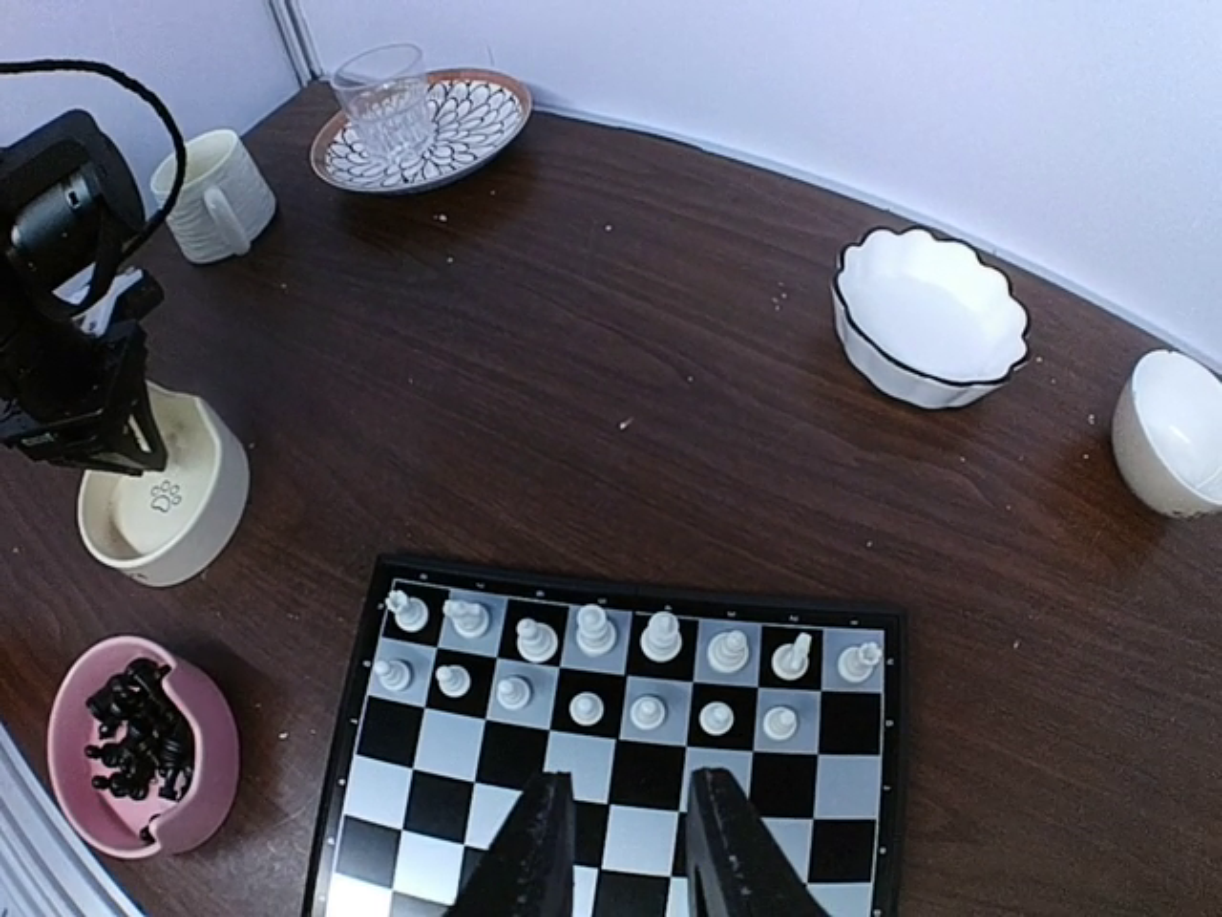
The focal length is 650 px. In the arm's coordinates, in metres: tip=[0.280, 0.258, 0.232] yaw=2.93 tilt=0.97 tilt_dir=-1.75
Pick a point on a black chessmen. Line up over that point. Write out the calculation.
Black chessmen: pixel (155, 749)
Going straight down, the gripper lands at: (650, 808)
Error right in the image ≈ -0.271 m
Error up in the image ≈ 0.001 m
Image right, in the arm's axes = (cos(yaw), sin(yaw)) = (cos(2.93), sin(2.93)) = (-0.978, 0.210)
Image up, in the arm's axes = (-sin(yaw), cos(yaw)) = (-0.210, -0.978)
Move = error right × image right + error up × image up = -0.271 × (-0.978, 0.210) + 0.001 × (-0.210, -0.978) = (0.265, -0.058) m
Goal = tip + move = (0.280, 0.258) + (0.265, -0.058) = (0.545, 0.200) m
Distance to move = √(0.265² + (-0.058)²) = 0.271 m
Already lined up (within 0.02 m)? 0.271 ≥ 0.02, so no
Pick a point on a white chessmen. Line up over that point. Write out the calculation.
White chessmen: pixel (537, 639)
Going straight down, the gripper lands at: (650, 808)
Error right in the image ≈ -0.050 m
Error up in the image ≈ 0.077 m
Image right, in the arm's axes = (cos(yaw), sin(yaw)) = (cos(2.93), sin(2.93)) = (-0.978, 0.210)
Image up, in the arm's axes = (-sin(yaw), cos(yaw)) = (-0.210, -0.978)
Move = error right × image right + error up × image up = -0.050 × (-0.978, 0.210) + 0.077 × (-0.210, -0.978) = (0.033, -0.086) m
Goal = tip + move = (0.280, 0.258) + (0.033, -0.086) = (0.313, 0.172) m
Distance to move = √(0.033² + (-0.086)²) = 0.092 m
Already lined up (within 0.02 m)? 0.092 ≥ 0.02, so no
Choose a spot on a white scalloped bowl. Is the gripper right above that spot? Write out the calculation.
White scalloped bowl: pixel (930, 323)
Going straight down, the gripper lands at: (650, 808)
Error right in the image ≈ 0.204 m
Error up in the image ≈ 0.289 m
Image right, in the arm's axes = (cos(yaw), sin(yaw)) = (cos(2.93), sin(2.93)) = (-0.978, 0.210)
Image up, in the arm's axes = (-sin(yaw), cos(yaw)) = (-0.210, -0.978)
Move = error right × image right + error up × image up = 0.204 × (-0.978, 0.210) + 0.289 × (-0.210, -0.978) = (-0.260, -0.240) m
Goal = tip + move = (0.280, 0.258) + (-0.260, -0.240) = (0.020, 0.018) m
Distance to move = √((-0.260)² + (-0.240)²) = 0.354 m
Lined up (within 0.02 m)? 0.354 ≥ 0.02, so no
